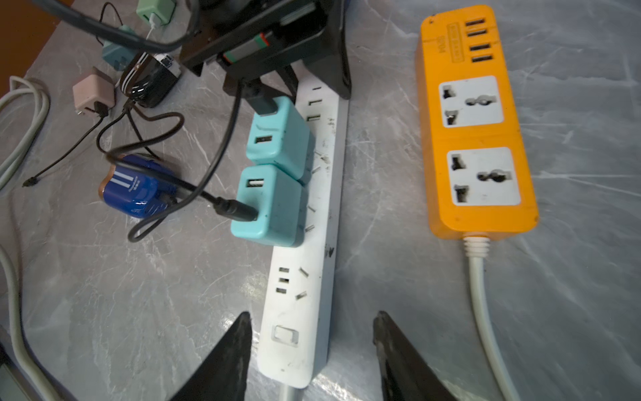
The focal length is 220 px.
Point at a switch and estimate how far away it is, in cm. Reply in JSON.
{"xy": [286, 335], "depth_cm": 14.0}
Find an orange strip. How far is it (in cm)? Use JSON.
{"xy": [474, 139], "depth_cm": 14.1}
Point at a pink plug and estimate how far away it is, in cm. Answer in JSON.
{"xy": [94, 94], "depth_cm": 29.4}
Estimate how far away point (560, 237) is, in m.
0.140
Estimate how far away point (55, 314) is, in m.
0.241
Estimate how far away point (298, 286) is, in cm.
14.6
